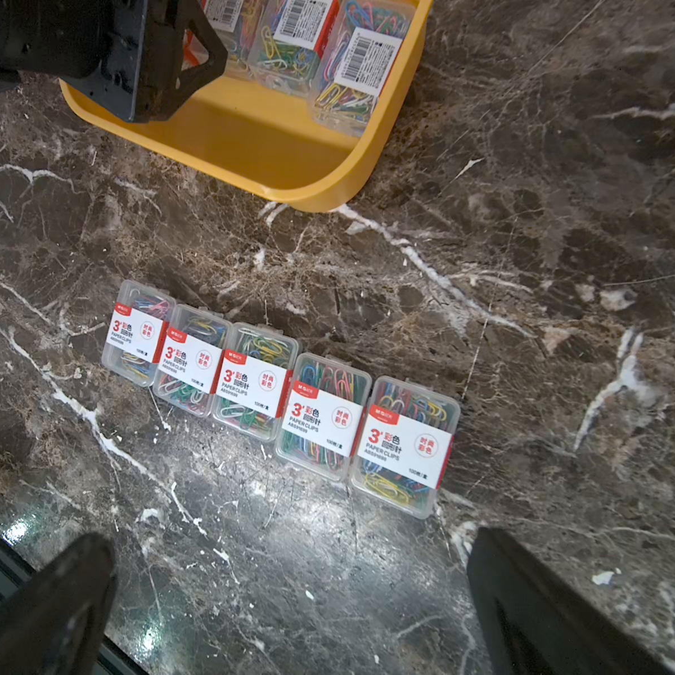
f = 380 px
[request] Depth estimate for the shallow yellow plastic tub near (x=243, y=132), please.
[reply] 28.9 centimeters.
[request] Vertical offset of the shallow yellow plastic tub w.r.t. gripper axis, end-effector frame.
[reply] 8.8 centimeters up.
[request] Say whether the arm needs to shift left or right to align with the shallow yellow plastic tub.
[reply] Left.
